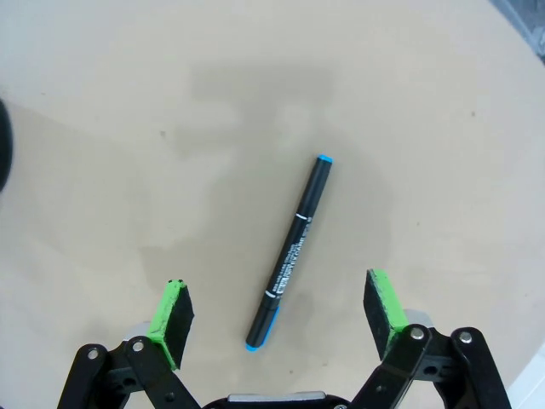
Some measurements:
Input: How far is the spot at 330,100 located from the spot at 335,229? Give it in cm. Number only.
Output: 7.5
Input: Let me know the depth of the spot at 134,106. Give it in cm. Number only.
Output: 15.3
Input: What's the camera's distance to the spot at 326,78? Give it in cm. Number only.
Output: 16.0
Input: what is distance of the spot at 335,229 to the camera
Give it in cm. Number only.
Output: 18.3
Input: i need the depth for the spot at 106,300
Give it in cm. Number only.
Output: 18.1
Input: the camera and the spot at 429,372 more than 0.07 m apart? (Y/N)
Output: Y.
